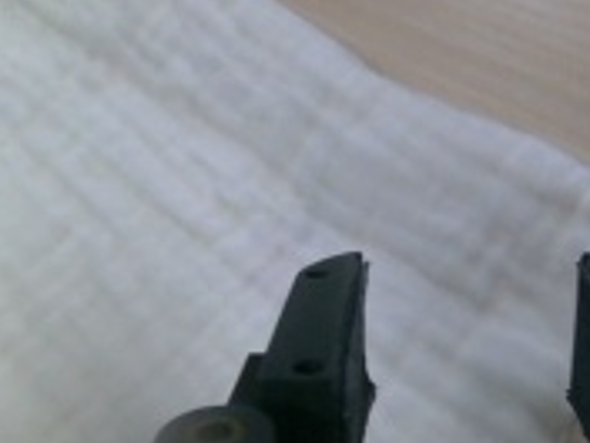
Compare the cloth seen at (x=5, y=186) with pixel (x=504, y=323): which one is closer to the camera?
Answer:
pixel (x=504, y=323)
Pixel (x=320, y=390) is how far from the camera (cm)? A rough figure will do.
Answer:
approximately 7 cm
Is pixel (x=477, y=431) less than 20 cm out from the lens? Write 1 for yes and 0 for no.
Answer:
1
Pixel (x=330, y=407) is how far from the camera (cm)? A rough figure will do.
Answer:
approximately 7 cm
